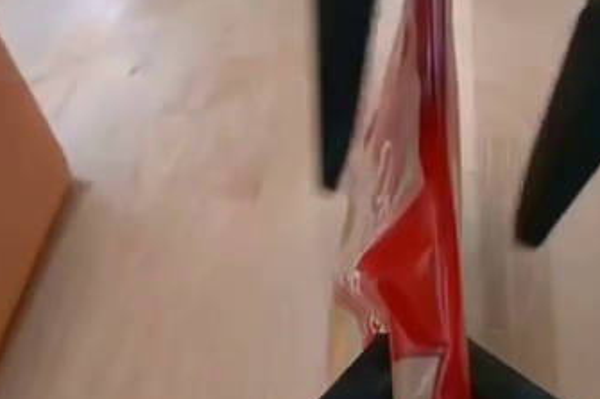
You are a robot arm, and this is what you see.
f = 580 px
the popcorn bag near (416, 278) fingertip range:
2.9 cm
